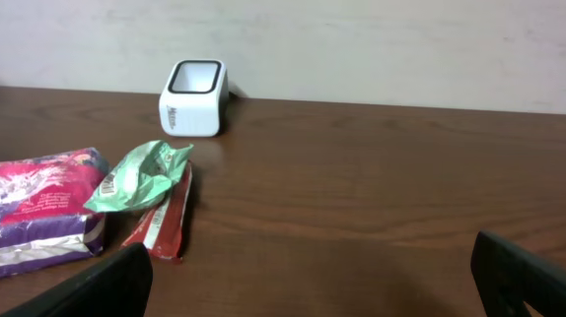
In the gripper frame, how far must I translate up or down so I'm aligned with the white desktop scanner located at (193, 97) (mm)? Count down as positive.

52

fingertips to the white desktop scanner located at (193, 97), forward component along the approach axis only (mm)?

380

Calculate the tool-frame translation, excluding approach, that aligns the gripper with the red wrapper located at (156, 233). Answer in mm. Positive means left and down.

[133, 115]

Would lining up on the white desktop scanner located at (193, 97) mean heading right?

Nope

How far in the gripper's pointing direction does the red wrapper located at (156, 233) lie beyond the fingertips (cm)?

15.5

